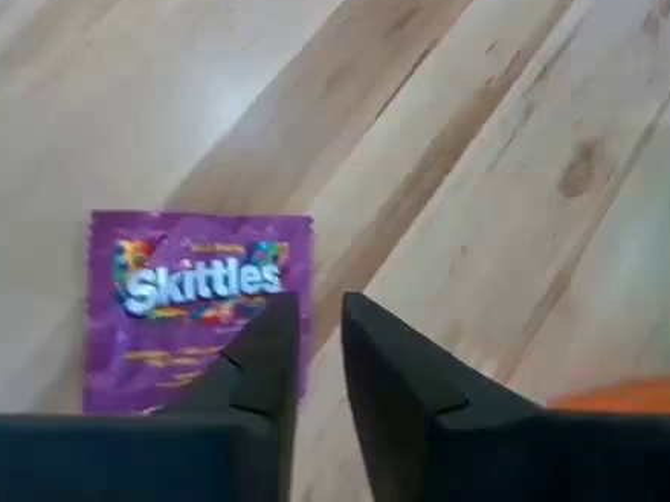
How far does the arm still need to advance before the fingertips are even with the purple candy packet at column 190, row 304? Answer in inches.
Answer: About 2.5 inches.
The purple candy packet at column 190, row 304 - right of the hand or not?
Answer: no
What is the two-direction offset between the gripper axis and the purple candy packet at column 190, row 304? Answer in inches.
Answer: 1.7 inches left / 1.2 inches down.
